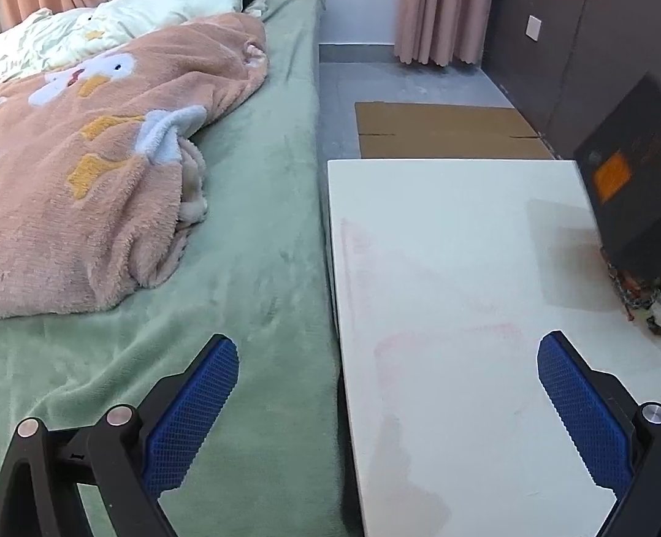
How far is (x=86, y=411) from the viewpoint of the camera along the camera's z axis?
208mm

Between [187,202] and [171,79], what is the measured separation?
208 mm

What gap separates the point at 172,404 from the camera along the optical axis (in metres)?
0.08

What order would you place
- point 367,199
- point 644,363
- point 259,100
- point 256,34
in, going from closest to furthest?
point 644,363 → point 367,199 → point 259,100 → point 256,34

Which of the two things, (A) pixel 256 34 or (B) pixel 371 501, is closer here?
(B) pixel 371 501

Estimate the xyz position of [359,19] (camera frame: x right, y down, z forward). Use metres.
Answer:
(0.099, -1.139, 1.466)

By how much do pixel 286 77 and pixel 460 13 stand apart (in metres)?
1.34

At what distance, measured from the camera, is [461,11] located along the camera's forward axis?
1325mm

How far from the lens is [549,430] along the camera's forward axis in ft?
0.63

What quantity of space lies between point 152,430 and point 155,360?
0.19 m

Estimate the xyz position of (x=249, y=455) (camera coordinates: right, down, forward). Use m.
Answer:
(-0.050, 0.110, 0.200)

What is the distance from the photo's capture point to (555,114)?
1.06 metres

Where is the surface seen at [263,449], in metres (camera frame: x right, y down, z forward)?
(-0.042, 0.107, 0.203)

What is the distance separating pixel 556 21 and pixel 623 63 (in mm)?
391

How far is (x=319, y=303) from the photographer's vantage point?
27.4 cm

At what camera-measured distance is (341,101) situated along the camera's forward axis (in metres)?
1.36

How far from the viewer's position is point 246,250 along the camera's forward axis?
0.30 m

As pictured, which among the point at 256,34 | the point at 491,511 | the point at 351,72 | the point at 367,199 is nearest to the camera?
the point at 491,511

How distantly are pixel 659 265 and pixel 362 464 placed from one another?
0.761 feet

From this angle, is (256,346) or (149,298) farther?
(149,298)

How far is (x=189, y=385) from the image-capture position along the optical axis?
0.09m

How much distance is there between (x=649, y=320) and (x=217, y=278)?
34.8 cm
